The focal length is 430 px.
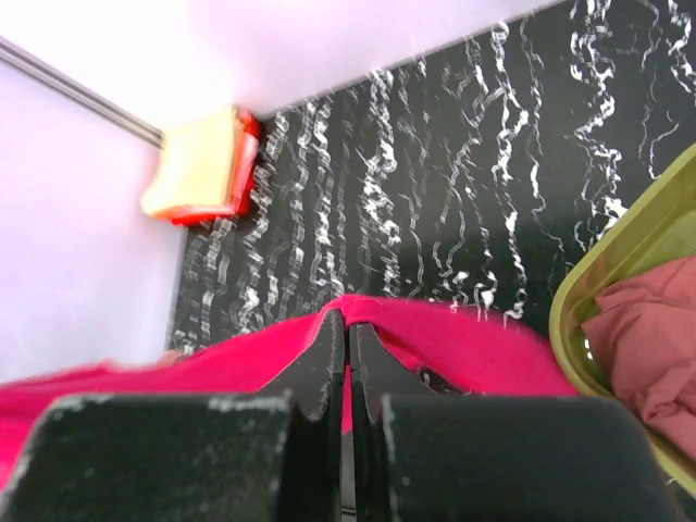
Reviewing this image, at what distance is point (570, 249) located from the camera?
1.764ft

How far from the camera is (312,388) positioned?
0.082 m

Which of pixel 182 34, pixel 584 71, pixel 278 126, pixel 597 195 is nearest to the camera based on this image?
pixel 597 195

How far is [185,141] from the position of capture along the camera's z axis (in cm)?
93.5

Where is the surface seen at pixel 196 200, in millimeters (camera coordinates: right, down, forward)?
(-315, -131, 857)

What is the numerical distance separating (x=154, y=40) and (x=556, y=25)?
0.657 m

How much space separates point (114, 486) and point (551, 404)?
0.109 feet

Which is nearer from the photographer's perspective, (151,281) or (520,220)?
(520,220)

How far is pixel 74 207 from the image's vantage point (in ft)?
2.718

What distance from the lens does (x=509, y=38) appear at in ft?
2.182

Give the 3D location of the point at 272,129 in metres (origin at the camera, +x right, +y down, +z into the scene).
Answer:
(-0.170, -0.289, 0.905)

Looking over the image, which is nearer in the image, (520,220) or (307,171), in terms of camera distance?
(520,220)

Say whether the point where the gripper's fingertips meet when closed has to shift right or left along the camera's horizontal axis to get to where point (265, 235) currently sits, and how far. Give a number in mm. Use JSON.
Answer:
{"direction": "left", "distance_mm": 167}

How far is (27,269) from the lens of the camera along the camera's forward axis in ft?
2.457

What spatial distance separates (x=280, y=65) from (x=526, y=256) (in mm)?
558

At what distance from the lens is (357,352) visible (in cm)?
10.4

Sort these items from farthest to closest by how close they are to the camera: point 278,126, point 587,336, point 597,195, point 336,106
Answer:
1. point 278,126
2. point 336,106
3. point 597,195
4. point 587,336

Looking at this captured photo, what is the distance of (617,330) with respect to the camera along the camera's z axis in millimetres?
445

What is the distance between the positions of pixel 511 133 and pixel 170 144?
29.17 inches

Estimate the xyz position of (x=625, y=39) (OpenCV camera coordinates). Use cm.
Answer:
(37.0, -30.6, 57.0)

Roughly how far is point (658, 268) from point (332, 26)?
23.30 inches

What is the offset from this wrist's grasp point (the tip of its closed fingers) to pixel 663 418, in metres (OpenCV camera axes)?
(0.291, 0.122, 0.241)

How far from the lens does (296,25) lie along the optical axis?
69.8cm

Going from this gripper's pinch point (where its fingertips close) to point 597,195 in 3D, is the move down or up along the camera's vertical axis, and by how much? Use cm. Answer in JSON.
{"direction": "up", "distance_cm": 10.9}

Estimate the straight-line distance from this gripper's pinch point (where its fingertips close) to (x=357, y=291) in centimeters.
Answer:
54.1

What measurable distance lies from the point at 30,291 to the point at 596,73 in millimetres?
975

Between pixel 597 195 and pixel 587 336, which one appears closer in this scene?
pixel 587 336
